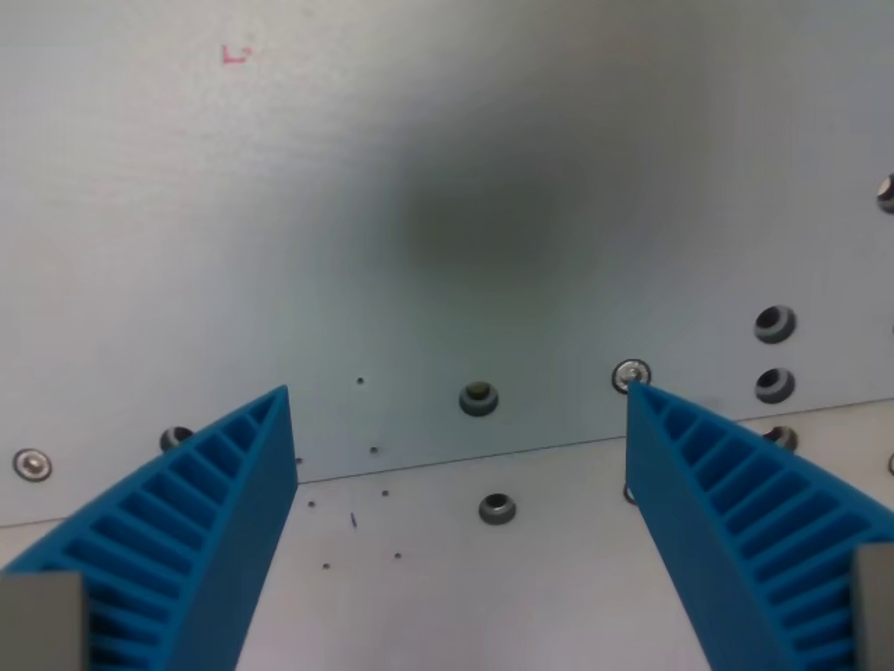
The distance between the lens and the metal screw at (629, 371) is 39.0 cm.
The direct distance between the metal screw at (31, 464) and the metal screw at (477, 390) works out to 21.3 cm.
